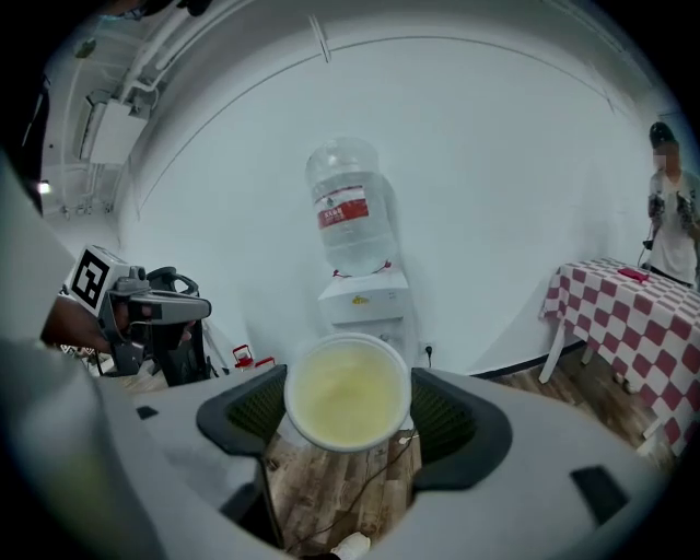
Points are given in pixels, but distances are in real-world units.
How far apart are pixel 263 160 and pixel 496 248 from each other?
1.23 meters

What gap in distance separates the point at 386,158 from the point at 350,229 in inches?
16.37

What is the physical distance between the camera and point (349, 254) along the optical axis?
1.763 ft

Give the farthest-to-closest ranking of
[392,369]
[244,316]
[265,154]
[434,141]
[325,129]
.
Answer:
1. [244,316]
2. [265,154]
3. [325,129]
4. [434,141]
5. [392,369]

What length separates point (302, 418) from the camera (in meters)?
0.07

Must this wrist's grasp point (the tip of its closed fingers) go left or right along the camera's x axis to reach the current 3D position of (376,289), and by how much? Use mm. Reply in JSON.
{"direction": "right", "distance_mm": 85}

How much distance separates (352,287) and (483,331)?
0.77 m

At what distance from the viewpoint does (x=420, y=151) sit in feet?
1.83

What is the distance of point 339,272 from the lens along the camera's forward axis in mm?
619

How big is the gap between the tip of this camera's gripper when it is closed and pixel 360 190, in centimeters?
48.3

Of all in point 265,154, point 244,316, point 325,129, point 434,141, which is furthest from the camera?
point 244,316

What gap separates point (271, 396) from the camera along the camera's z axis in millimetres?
69

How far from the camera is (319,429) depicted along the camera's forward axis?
72 mm

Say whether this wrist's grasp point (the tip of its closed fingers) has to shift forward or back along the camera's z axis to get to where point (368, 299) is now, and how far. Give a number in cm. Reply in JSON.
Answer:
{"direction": "forward", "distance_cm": 39.1}

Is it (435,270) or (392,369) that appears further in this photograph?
(435,270)

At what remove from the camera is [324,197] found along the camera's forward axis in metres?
0.48

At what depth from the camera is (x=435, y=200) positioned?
23.94 inches

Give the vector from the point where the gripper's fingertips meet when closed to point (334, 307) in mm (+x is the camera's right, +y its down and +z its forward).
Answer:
(-46, 28, 425)

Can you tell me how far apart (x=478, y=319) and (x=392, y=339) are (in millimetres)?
535

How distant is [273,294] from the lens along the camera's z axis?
0.91 metres

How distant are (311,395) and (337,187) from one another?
0.51m

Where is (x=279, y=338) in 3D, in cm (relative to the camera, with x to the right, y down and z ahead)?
(-46.7, 36.4, 100.9)

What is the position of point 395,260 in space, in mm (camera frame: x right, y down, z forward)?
(165, -82, 591)

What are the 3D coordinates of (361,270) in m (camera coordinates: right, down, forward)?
(0.038, -0.043, 0.572)

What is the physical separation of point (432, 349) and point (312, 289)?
0.72 m

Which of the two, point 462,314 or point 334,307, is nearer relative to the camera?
point 334,307

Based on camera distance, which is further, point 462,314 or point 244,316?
point 244,316
